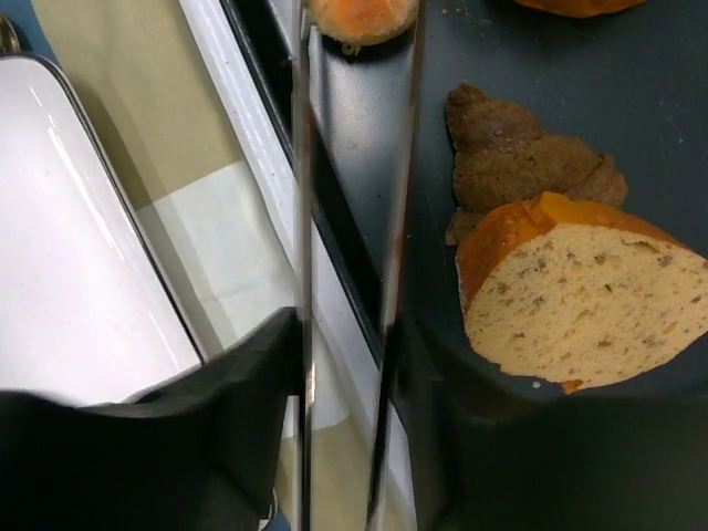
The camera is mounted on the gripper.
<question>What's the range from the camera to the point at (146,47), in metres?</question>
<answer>Somewhere near 0.190 metres.</answer>
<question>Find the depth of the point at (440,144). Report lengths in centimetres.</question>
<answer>Its depth is about 20.6 centimetres.</answer>
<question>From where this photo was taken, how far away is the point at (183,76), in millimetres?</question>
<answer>The point at (183,76) sits about 193 millimetres away.</answer>
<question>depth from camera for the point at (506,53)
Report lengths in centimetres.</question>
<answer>Estimated at 19.8 centimetres.</answer>
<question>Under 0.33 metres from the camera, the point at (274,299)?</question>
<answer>yep</answer>
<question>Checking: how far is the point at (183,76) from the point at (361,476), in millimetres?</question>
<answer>Around 217 millimetres, point to point.</answer>
